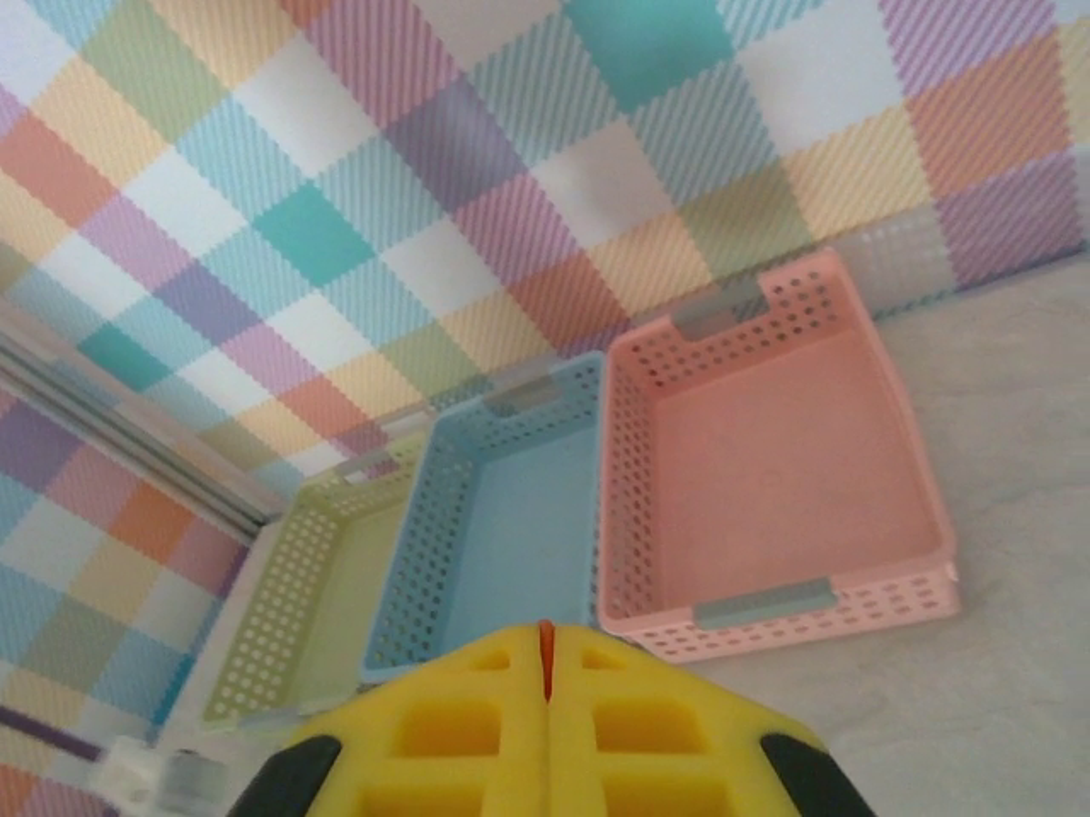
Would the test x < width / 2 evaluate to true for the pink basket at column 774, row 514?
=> no
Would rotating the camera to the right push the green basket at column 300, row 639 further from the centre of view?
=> yes
